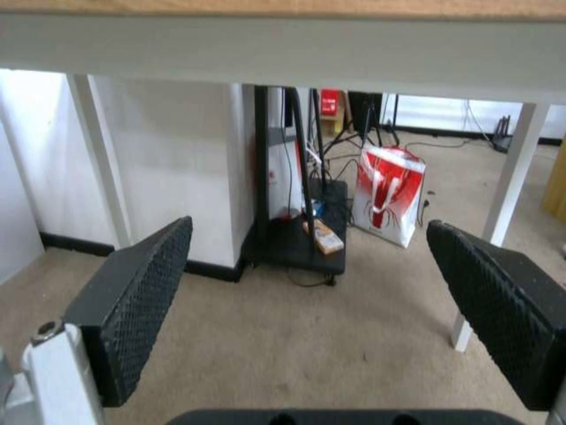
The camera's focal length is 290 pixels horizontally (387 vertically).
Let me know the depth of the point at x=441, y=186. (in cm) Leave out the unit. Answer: 182.4
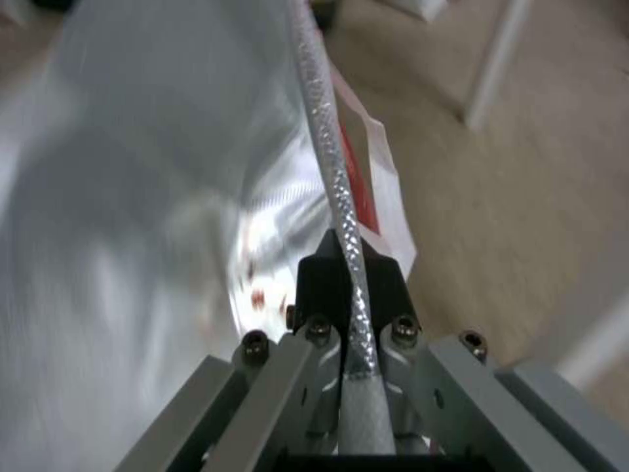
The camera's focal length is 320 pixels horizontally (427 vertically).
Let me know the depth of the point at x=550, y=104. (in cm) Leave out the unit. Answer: 79.7
